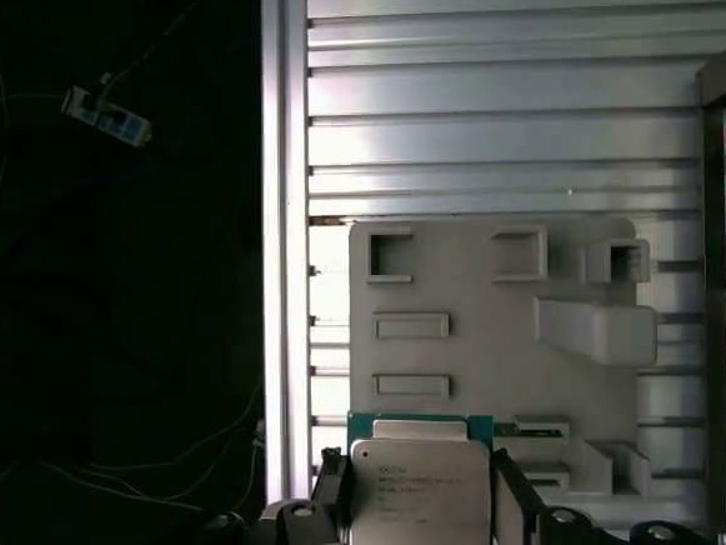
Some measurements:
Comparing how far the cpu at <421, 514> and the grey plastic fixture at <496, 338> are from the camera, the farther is the grey plastic fixture.
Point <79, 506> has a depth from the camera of 126 cm.
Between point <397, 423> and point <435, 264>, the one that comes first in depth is point <397, 423>.
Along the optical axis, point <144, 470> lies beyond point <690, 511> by 88 cm.
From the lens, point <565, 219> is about 38 cm away.
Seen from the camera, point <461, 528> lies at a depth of 14 cm.
